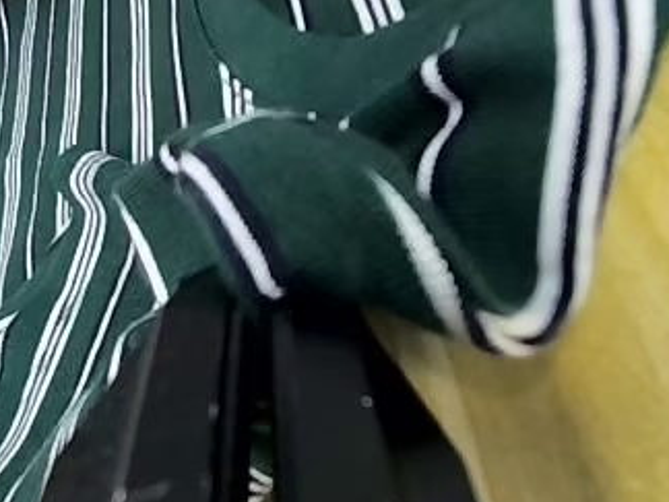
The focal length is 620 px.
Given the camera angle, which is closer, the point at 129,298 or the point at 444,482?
the point at 444,482

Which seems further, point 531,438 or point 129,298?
point 129,298

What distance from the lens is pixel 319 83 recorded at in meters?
0.119

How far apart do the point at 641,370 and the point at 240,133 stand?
0.059 metres

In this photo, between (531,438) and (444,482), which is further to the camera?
(531,438)

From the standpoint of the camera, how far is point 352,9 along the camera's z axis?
11.9cm

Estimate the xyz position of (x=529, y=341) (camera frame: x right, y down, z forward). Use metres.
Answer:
(0.024, 0.011, 0.085)

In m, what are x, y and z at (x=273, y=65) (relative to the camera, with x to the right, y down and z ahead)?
(-0.013, -0.041, 0.135)

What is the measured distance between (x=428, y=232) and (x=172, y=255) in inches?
1.63

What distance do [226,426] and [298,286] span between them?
1.9 centimetres

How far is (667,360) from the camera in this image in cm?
8.5

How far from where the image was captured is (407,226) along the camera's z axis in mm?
78

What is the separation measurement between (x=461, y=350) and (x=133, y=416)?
1.78 inches

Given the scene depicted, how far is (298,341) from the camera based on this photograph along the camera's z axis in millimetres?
69

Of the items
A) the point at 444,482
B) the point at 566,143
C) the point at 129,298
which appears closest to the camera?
the point at 444,482

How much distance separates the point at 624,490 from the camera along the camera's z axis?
85mm

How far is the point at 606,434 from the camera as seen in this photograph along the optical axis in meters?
0.087

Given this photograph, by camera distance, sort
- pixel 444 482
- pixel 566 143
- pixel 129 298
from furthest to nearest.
pixel 129 298
pixel 566 143
pixel 444 482

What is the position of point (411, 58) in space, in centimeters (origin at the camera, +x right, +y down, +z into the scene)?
(1.2, -3.1, 10.2)

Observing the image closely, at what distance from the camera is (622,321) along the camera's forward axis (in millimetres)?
88

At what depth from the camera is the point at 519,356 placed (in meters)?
0.085

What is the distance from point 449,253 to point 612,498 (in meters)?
0.036
